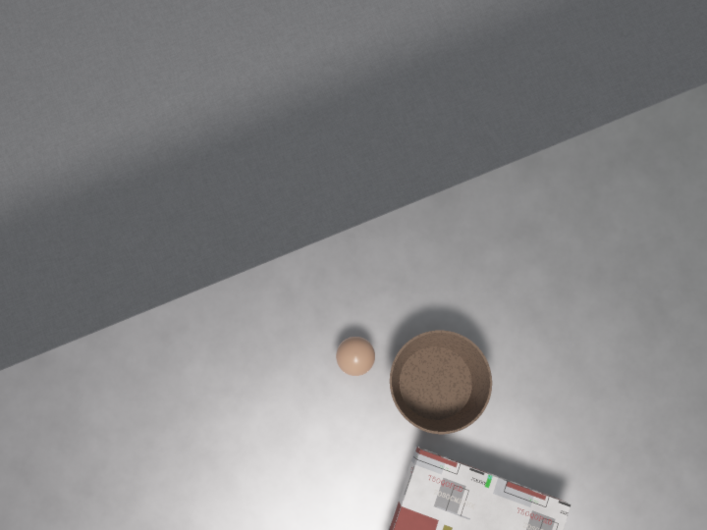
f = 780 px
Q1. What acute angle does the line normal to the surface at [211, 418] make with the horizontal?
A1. 90 degrees.

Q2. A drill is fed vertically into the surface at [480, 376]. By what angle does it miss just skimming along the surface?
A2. 13 degrees.

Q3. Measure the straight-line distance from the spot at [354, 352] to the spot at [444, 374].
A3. 0.143 m.

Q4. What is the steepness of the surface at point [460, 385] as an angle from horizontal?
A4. 0 degrees.

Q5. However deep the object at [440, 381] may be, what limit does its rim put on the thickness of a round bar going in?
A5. 0.135 m.

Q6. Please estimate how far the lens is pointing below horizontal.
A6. 80 degrees.

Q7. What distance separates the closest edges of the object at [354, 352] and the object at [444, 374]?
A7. 0.031 m.

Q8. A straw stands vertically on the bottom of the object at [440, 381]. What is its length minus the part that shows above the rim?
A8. 0.067 m.

